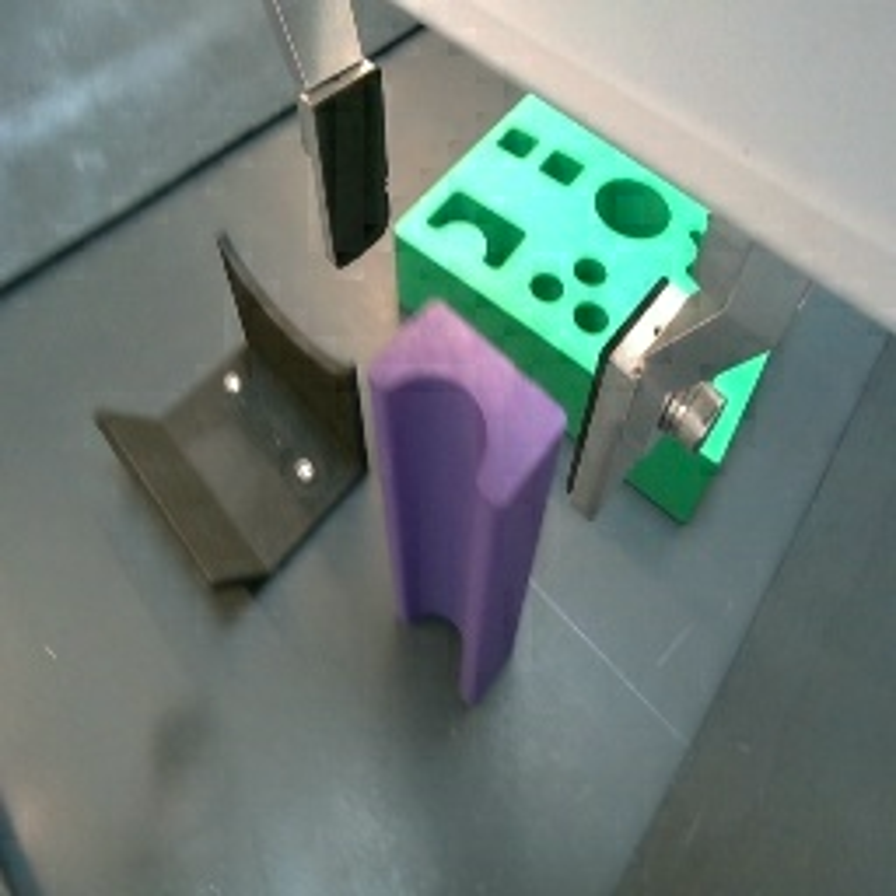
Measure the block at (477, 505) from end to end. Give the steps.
True size ≈ 14.5 cm
Endpoints: (459, 320), (495, 675)
Size in pixels = √((495 − 459)² + (675 − 320)²) = 357 px
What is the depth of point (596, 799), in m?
0.26
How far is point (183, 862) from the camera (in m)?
0.25
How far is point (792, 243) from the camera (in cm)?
6.7
